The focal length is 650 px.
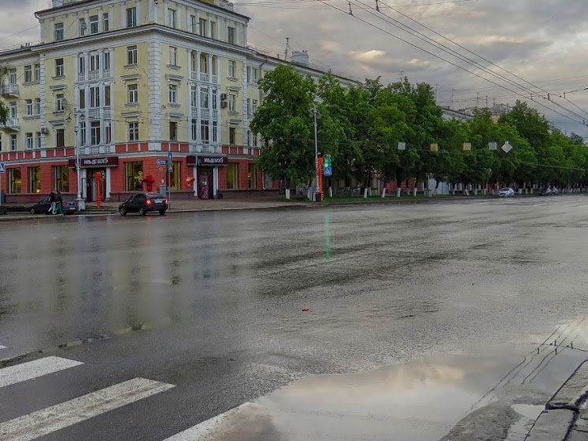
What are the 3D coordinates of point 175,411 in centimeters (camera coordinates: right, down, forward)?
(-86, 137, 478)

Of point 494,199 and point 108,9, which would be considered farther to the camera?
point 494,199

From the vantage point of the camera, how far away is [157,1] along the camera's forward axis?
5187 cm

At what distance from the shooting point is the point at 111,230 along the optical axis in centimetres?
2413

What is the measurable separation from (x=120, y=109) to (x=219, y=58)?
11.0 meters

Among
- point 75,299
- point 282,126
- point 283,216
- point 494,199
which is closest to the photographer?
point 75,299

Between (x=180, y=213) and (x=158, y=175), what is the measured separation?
527 inches

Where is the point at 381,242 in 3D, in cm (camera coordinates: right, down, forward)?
(233, 56, 1809)

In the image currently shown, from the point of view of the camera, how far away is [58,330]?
7.17 metres

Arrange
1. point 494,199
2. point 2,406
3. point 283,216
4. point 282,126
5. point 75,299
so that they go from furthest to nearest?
point 494,199 > point 282,126 > point 283,216 > point 75,299 > point 2,406

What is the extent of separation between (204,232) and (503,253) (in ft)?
34.3

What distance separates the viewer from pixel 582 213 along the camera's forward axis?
3388 cm

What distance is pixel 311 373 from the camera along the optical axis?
5870mm

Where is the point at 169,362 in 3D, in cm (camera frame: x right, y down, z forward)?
(-114, 129, 599)

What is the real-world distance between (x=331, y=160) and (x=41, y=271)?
47540mm

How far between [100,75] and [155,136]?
8.30 meters

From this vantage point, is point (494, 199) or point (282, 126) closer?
point (282, 126)

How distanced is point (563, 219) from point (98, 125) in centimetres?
3986

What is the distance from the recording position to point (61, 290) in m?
9.77

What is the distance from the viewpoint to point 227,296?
9.40 m

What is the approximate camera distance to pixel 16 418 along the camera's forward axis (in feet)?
15.0

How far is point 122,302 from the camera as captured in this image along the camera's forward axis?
8800 mm

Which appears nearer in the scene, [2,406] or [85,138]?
[2,406]
